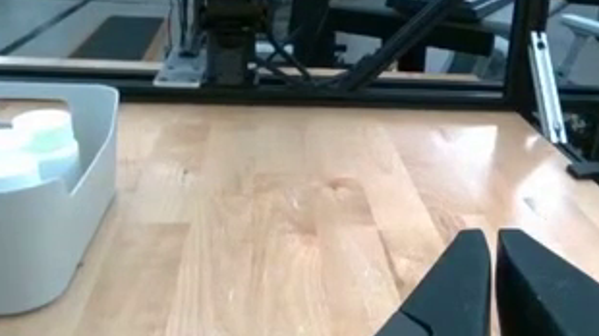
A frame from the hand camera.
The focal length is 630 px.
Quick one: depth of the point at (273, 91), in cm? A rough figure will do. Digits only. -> 76
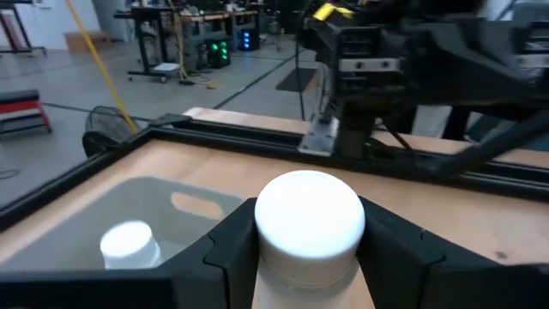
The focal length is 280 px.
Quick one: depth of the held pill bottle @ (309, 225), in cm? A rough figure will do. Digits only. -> 9
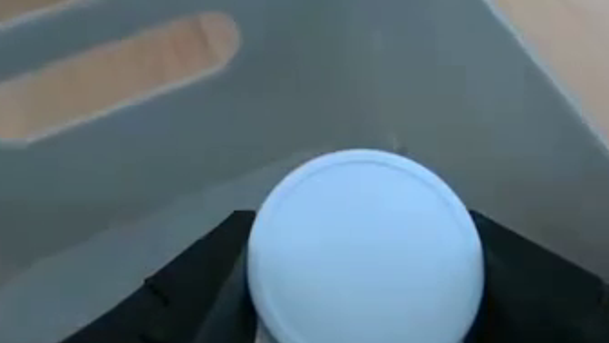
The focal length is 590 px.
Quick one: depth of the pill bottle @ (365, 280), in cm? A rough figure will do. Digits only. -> 9
